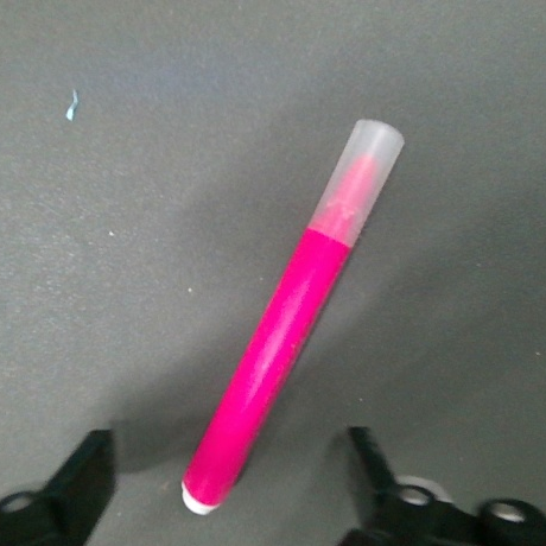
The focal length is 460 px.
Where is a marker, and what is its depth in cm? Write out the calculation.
Position in the image: (287, 338)
Opposite edges: (194, 512), (385, 123)
Span in the image = √((385 - 194)² + (512 - 123)²) = 433 px
Real span ≈ 13.8 cm
Depth = focal length · real span / span in the image = 460 · 13.8 / 433 = 14.7 cm
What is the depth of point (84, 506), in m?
0.130
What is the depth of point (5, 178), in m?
0.141
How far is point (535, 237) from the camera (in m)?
0.150
